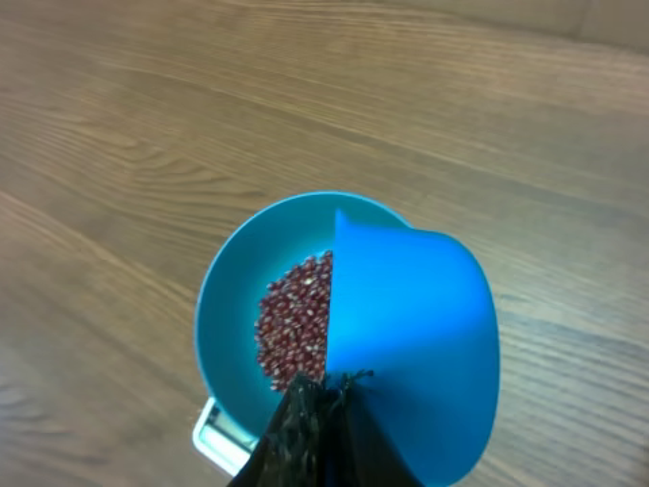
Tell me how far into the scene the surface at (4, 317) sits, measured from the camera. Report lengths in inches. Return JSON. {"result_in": 18.7}
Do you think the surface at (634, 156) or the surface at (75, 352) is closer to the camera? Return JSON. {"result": "surface at (634, 156)"}
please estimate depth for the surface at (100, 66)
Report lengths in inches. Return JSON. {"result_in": 22.4}
